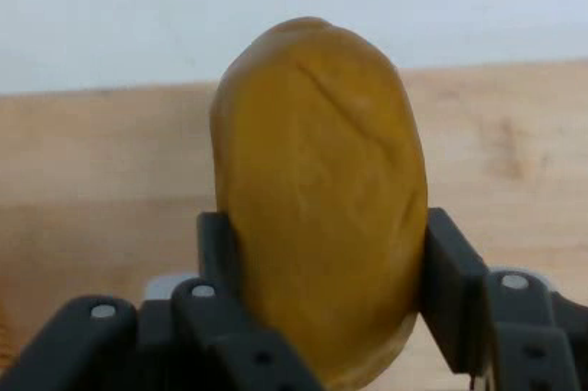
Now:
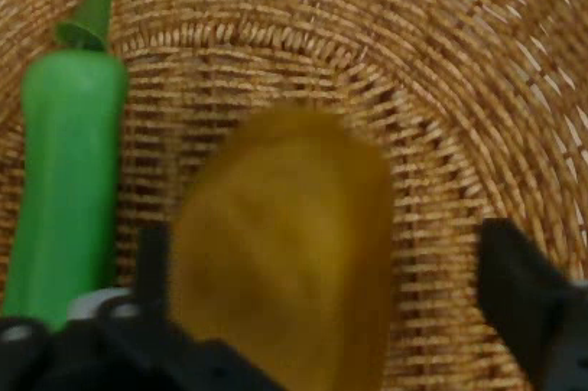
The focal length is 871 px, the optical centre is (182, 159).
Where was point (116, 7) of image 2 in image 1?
out of view
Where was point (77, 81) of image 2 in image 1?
out of view
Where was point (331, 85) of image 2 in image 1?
out of view
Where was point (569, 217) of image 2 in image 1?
out of view
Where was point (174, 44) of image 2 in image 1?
out of view
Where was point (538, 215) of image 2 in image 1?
out of view
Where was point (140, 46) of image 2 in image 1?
out of view
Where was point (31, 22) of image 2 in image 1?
out of view
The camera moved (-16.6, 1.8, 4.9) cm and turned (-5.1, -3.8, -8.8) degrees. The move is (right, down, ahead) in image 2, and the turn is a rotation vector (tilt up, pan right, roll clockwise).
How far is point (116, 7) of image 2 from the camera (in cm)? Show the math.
In image 1: out of view, so can't triangulate
Depth ≈ 28.4 cm
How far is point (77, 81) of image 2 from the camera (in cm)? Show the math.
In image 1: out of view, so can't triangulate
Depth ≈ 25.7 cm
